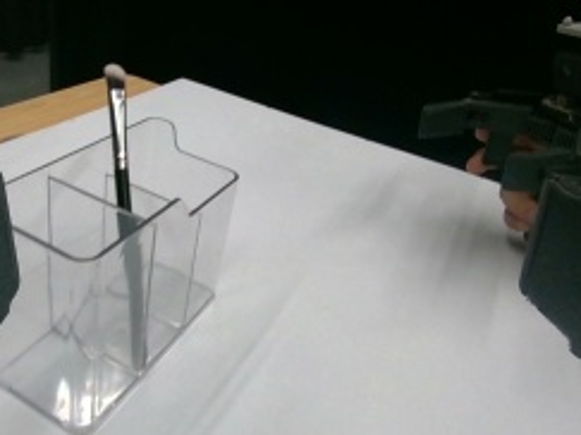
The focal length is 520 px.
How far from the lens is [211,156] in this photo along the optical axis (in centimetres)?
49.7

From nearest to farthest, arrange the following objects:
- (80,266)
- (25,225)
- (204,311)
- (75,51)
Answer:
(80,266) < (25,225) < (204,311) < (75,51)

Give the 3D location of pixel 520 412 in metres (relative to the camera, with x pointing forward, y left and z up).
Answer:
(0.306, -0.127, -0.109)

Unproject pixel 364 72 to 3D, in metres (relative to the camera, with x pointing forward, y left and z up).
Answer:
(0.902, -0.123, 0.247)

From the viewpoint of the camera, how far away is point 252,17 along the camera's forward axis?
0.993 metres

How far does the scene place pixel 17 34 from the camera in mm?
2498

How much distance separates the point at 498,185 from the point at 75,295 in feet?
1.633

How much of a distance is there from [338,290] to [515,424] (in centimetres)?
12.8

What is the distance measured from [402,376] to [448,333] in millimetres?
59

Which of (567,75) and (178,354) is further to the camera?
(567,75)

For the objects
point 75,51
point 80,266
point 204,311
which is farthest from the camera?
point 75,51

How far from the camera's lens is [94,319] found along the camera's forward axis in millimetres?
195

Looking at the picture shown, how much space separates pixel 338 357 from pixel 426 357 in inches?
2.26

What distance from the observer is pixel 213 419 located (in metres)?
0.253

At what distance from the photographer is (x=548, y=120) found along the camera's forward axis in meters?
0.392

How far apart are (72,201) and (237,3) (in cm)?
88.1

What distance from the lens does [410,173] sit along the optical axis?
1.835 feet

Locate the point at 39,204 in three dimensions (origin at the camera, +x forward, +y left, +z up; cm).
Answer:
(22.2, 11.3, 0.6)

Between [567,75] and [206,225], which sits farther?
[567,75]

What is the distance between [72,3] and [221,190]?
1303mm

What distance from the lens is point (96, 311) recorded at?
19.4cm

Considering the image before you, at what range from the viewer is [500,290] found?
405 mm
